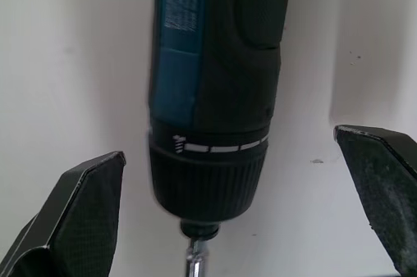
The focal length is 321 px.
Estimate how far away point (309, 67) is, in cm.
10.5
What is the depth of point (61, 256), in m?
0.06
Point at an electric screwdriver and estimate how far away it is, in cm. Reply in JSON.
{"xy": [218, 88], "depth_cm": 8.4}
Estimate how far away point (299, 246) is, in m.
0.12
